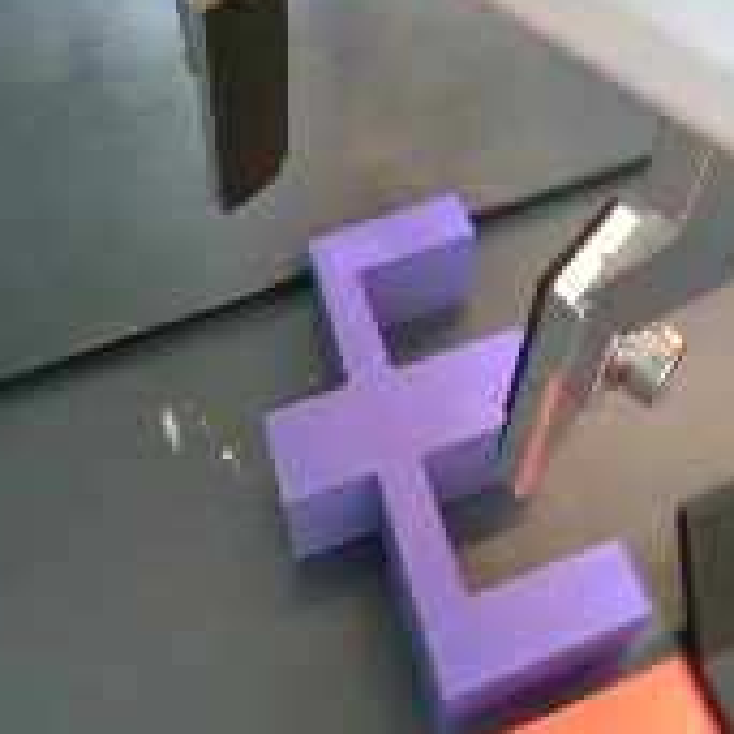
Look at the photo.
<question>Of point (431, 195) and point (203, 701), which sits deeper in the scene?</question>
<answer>point (431, 195)</answer>
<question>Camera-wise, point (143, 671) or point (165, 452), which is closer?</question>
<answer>point (143, 671)</answer>
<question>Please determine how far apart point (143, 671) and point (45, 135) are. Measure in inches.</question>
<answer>6.9 inches</answer>
